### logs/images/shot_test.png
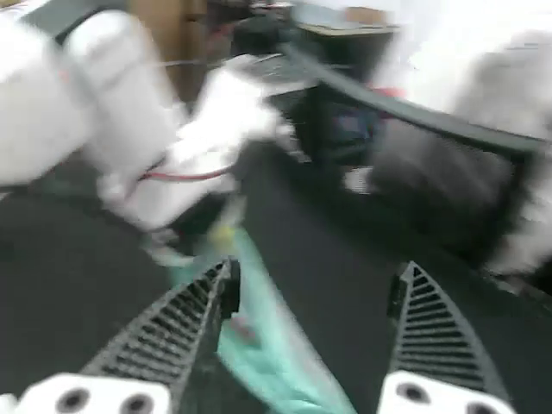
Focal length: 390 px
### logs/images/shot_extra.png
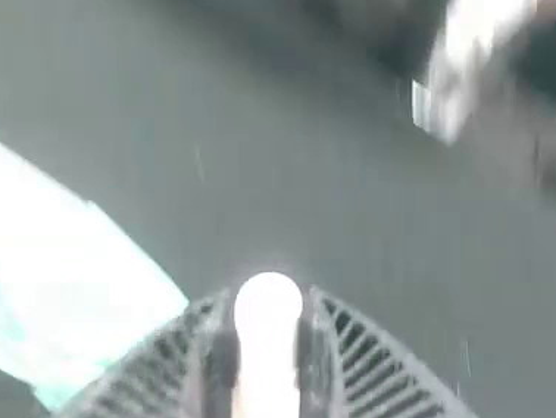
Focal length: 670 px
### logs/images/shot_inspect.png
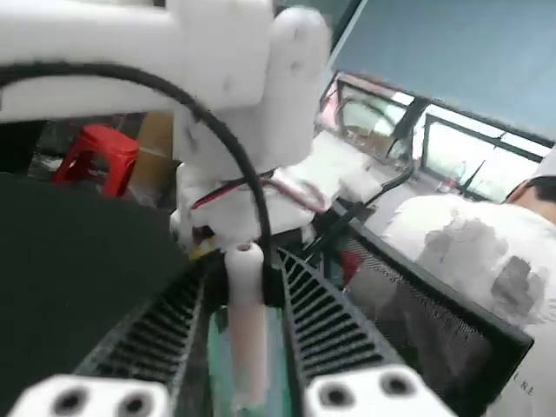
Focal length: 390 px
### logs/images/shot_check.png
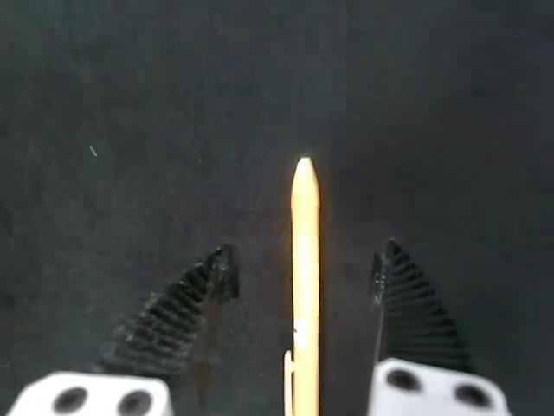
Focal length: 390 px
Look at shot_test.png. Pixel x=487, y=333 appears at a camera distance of 41.1 centimetres.
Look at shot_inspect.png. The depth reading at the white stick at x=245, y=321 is 13.0 centimetres.
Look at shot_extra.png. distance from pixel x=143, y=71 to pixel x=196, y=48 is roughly 5.2 centimetres
